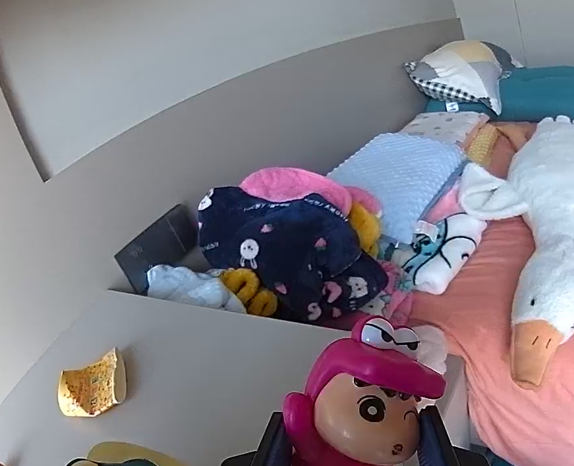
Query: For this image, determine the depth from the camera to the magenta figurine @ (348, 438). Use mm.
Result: ~92 mm
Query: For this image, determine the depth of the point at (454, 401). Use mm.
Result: ~607 mm
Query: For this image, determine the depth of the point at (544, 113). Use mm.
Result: ~1348 mm
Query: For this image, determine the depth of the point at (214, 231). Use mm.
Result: ~711 mm
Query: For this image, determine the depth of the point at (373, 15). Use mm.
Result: ~1366 mm
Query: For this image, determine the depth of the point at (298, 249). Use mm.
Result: ~587 mm
